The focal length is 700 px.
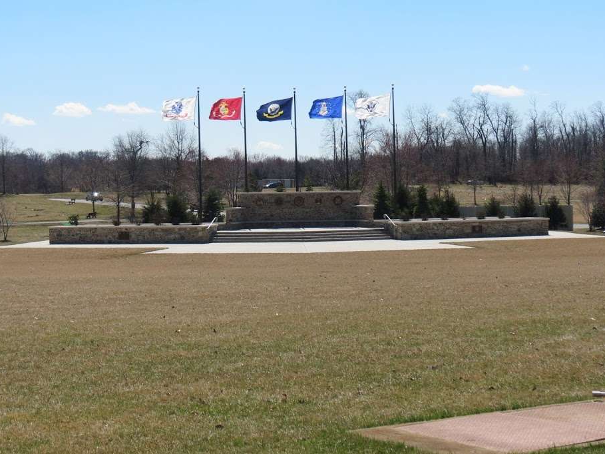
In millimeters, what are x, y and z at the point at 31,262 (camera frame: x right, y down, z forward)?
(-10536, 1385, 27016)

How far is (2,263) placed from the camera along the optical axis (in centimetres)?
2689

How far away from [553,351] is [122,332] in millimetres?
5904

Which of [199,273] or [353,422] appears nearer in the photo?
[353,422]

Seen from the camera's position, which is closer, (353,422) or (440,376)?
(353,422)

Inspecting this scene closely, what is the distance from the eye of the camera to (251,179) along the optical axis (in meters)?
63.1

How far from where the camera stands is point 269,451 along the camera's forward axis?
17.1 feet

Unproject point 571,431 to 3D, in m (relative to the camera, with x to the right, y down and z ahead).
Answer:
(2.01, 1.52, 5.24)

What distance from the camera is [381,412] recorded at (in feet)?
20.5

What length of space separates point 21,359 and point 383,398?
15.0 feet

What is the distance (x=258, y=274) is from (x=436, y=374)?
1319cm

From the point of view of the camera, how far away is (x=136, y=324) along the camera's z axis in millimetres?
10860

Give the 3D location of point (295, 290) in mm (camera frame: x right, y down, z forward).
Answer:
(-165, 1427, 15663)

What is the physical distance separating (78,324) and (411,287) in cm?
771

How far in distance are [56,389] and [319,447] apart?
3352 millimetres

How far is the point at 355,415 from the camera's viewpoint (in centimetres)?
615

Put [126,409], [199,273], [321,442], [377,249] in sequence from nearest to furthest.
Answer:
[321,442] < [126,409] < [199,273] < [377,249]

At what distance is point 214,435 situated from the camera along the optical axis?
5.69m

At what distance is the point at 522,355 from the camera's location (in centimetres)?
826

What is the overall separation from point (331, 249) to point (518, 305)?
19.2 meters

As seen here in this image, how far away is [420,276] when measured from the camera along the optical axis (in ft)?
61.6

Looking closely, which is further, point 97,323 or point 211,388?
point 97,323

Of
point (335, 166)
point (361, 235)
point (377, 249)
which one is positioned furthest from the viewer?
point (335, 166)
